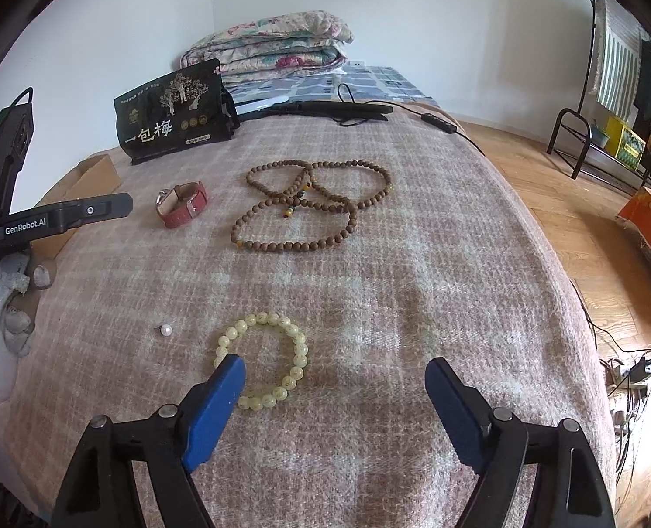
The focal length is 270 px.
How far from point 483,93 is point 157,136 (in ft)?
5.790

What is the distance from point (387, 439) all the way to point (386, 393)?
0.025m

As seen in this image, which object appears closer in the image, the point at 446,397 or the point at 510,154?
the point at 446,397

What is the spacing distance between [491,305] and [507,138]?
1.706 metres

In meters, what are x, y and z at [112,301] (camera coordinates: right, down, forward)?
(-0.190, 0.029, 0.182)

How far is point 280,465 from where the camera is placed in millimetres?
105

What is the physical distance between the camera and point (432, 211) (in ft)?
0.742

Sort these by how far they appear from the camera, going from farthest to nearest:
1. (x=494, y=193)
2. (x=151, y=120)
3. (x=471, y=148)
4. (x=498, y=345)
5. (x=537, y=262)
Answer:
1. (x=151, y=120)
2. (x=471, y=148)
3. (x=494, y=193)
4. (x=537, y=262)
5. (x=498, y=345)

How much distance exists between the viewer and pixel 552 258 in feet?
0.601

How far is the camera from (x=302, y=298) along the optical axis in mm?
174

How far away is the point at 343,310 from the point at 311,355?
3.6 cm

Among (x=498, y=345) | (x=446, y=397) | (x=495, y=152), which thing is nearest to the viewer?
(x=446, y=397)

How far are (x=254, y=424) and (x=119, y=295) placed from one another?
0.558 feet

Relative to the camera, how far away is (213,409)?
0.074 metres

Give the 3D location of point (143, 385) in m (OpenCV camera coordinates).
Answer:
(-0.121, 0.077, 0.134)

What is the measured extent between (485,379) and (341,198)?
0.182m

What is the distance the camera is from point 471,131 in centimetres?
129.2

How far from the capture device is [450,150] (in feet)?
1.036

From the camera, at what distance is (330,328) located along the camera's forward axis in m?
0.157

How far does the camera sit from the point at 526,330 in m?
0.144

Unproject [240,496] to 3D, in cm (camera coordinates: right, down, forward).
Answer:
(-4.5, 11.7, 9.3)

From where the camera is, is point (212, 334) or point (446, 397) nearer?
point (446, 397)

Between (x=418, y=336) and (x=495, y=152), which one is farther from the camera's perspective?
(x=495, y=152)
